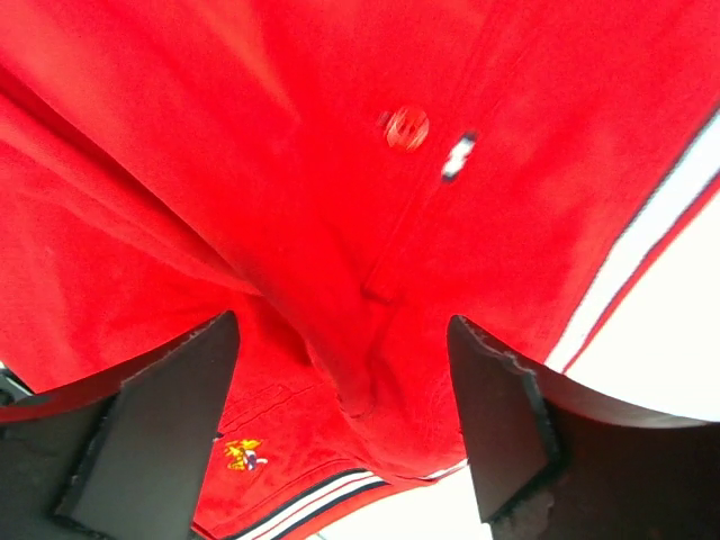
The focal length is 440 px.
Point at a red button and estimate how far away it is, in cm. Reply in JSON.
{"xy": [405, 126], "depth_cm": 15.8}
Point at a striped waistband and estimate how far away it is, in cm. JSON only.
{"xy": [641, 236], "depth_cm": 18.3}
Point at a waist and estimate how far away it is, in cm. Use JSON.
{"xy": [338, 203], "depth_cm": 17.3}
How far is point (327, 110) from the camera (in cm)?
15.9
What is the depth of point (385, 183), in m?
0.168
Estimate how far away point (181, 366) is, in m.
0.102
